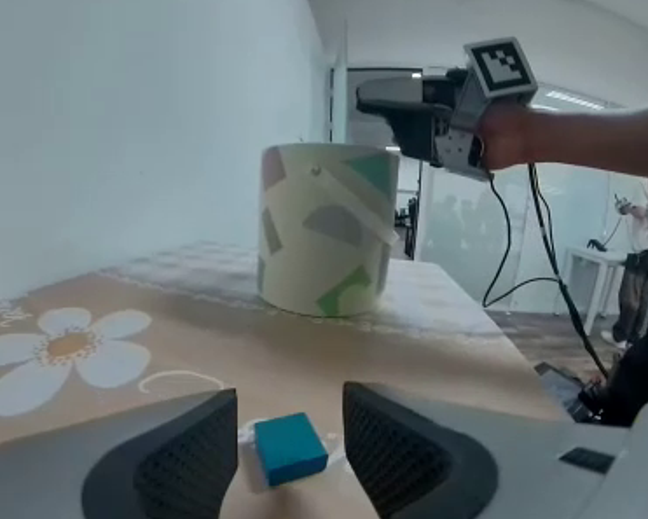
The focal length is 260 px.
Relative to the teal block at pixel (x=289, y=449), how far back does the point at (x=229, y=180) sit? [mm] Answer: 717 mm
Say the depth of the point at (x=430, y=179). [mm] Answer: 2573 mm
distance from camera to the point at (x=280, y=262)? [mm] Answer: 294 mm
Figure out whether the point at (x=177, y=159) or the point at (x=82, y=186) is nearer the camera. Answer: the point at (x=82, y=186)
